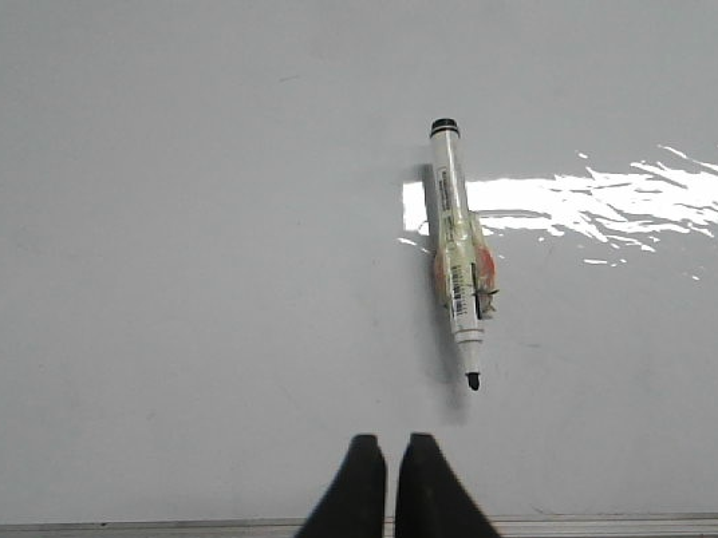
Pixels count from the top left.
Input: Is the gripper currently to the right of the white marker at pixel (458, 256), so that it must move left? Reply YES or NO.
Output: NO
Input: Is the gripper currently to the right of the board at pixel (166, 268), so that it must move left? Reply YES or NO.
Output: YES
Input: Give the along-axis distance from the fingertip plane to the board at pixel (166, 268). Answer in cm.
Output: 21.3 centimeters
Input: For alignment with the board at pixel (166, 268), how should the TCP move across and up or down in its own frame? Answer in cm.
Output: left by 10.8 centimeters, down by 3.0 centimeters
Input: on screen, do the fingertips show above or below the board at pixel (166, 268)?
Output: below
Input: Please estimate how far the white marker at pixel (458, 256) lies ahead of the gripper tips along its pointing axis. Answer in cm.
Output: 19.4 centimeters
